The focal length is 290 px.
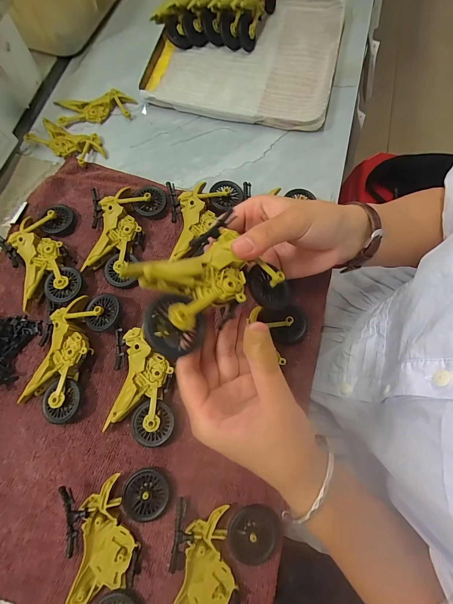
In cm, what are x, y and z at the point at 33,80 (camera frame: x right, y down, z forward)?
(-24.7, -28.4, 36.9)

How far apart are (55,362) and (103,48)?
0.435 meters

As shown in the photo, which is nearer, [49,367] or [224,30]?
[49,367]

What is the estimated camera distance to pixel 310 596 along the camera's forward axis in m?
0.358

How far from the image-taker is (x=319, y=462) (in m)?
0.184

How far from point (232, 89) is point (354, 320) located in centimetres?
33.9

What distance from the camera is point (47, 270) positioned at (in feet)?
0.944

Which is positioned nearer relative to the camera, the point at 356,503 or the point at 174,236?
the point at 356,503

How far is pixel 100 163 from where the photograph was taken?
13.79 inches

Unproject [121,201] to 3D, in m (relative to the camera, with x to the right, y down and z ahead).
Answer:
(-0.110, -0.106, 0.304)

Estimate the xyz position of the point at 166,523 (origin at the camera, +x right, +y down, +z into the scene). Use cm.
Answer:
(-4.9, 18.1, 23.5)

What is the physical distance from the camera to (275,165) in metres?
0.348

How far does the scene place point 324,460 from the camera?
7.40 inches

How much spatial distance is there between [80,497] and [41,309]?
175 mm

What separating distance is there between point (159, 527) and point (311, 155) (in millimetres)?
414

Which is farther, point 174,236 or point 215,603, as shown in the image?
point 174,236

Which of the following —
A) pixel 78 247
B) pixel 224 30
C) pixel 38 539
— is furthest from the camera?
pixel 224 30

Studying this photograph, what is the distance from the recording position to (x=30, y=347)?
0.909 feet

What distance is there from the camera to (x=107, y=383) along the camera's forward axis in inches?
10.54

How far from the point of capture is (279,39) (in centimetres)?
40.7

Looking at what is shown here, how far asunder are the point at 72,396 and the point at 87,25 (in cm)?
48.1

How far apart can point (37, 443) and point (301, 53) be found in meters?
0.562

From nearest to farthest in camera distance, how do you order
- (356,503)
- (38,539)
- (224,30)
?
(356,503)
(38,539)
(224,30)
